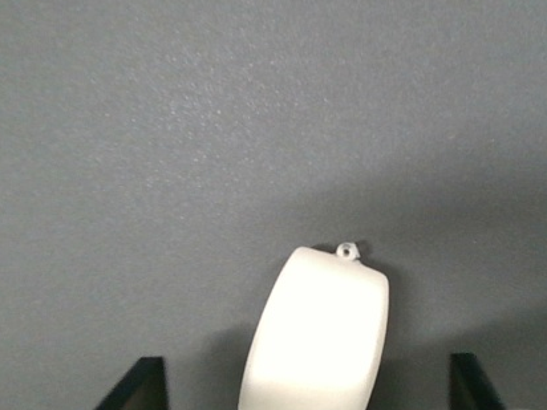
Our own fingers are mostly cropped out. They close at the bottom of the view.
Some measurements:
- Estimate the sideways and vertical offset of the bun at [316, 354] from the gripper's line of sight.
- Right 3 mm, up 18 mm.
- How far away from the viewer does the bun at [316, 354] sit?
- ~148 mm.
